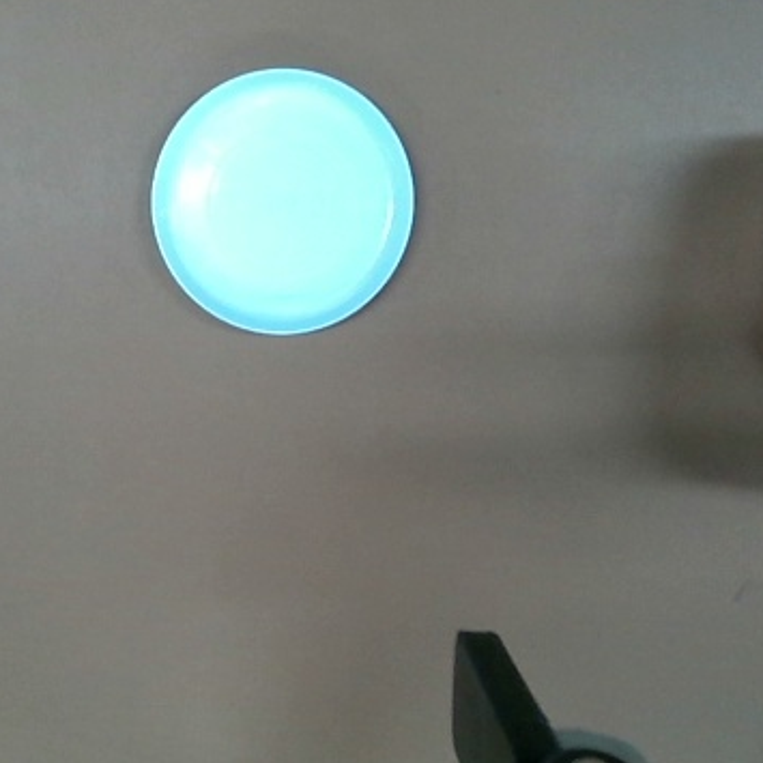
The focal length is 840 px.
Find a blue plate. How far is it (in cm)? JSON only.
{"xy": [284, 198], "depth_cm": 59.9}
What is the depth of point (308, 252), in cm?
60.5
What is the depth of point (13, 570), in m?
0.656
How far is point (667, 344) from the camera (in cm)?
60.9
